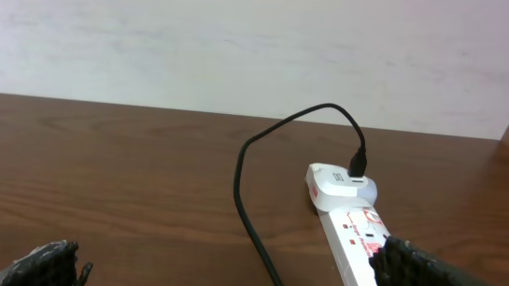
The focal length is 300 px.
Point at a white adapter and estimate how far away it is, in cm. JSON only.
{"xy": [342, 193], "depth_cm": 32.9}
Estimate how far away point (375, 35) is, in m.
0.52
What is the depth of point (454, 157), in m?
0.53
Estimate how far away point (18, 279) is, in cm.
6.9
